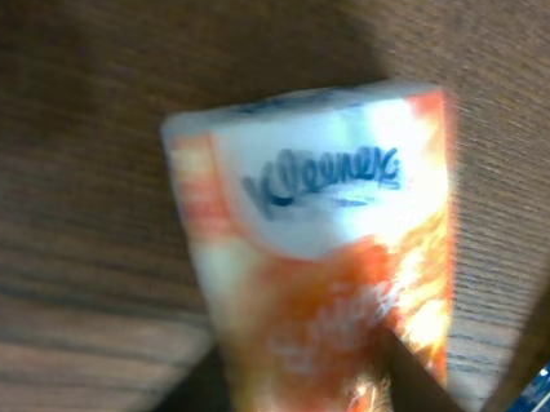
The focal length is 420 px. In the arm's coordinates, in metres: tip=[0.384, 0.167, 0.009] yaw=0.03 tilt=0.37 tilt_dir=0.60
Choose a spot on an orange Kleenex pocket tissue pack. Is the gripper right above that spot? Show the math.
Orange Kleenex pocket tissue pack: pixel (320, 261)
Spot straight below the gripper: (307, 348)
Offset right in the picture ≈ -0.002 m
Offset up in the picture ≈ 0.027 m
Picture right, in the arm's axes = (cos(yaw), sin(yaw)) = (cos(0.03), sin(0.03)) = (1.000, 0.030)
Picture up, in the arm's axes = (-sin(yaw), cos(yaw)) = (-0.030, 1.000)
Move = offset right * picture right + offset up * picture up = -0.002 * (1.000, 0.030) + 0.027 * (-0.030, 1.000) = (-0.003, 0.027) m
New position = tip + move = (0.384, 0.167) + (-0.003, 0.027) = (0.381, 0.194) m
Length of the move = sqrt((-0.003)^2 + 0.027^2) = 0.027 m
Lined up (within 0.02 m)? 0.027 >= 0.02, so no
